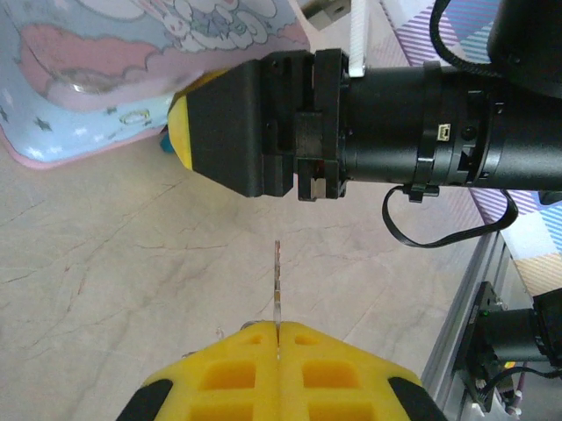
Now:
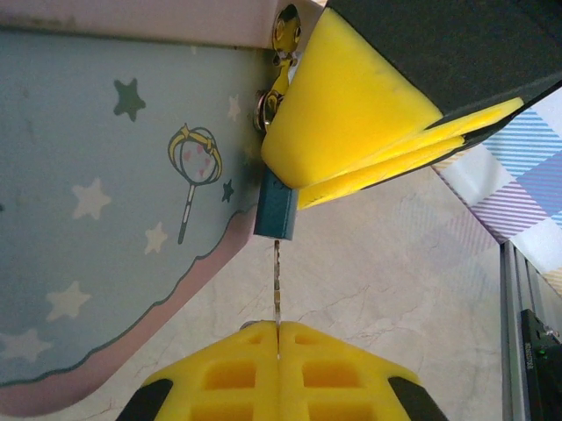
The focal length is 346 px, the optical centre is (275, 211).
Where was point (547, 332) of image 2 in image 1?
[497, 303]
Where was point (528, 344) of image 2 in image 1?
[476, 306]
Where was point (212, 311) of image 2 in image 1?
[235, 206]
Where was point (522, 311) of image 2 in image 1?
[482, 282]
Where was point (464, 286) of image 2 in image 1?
[438, 247]
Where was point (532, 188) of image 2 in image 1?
hidden
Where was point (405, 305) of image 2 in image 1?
[383, 246]
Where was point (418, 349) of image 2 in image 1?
[383, 280]
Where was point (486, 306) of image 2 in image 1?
[452, 268]
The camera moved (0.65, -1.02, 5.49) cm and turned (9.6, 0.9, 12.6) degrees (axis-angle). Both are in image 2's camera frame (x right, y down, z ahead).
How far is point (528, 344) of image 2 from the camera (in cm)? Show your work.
Same point in image 1: (476, 306)
Lens distortion: small
Without the rotation = (476, 306) rotated by (-9.6, -0.9, -12.6) degrees = (502, 321)
Disparity in x = 502 − 528 = -26 px
Pixels from centre = 502 − 275 = 227 px
Depth = (focal length × move right − pixels from centre × move ahead) / disparity = (346 × 0.65 − 227 × 5.49) / (-26) = (224.9 − 1246.23) / (-26) = -1021.33 / (-26) = 39.3 cm
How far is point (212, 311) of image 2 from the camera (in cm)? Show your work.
Same point in image 1: (235, 206)
Lens distortion: small
Without the rotation = (235, 206) rotated by (-9.6, -0.9, -12.6) degrees = (235, 274)
Disparity in y = 274 − 311 = -37 px
Pixels from centre = 274 − 211 = 63 px
Depth = (focal length × move down − pixels from centre × move ahead) / disparity = (346 × (-1.02) − 63 × 5.49) / (-37) = (-352.92 − 345.87) / (-37) = -698.79 / (-37) = 18.9 cm
